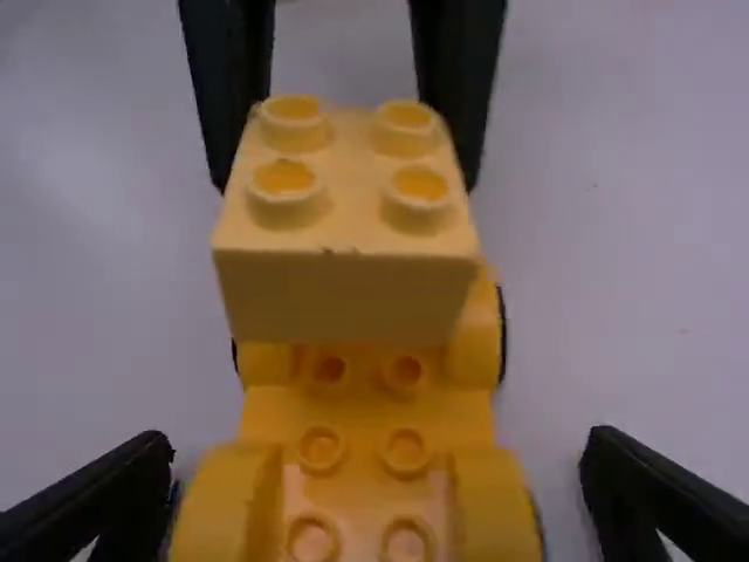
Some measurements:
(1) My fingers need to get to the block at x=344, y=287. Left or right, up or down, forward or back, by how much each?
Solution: 0.005 m left, 0.047 m up and 0.018 m back from the fingertips.
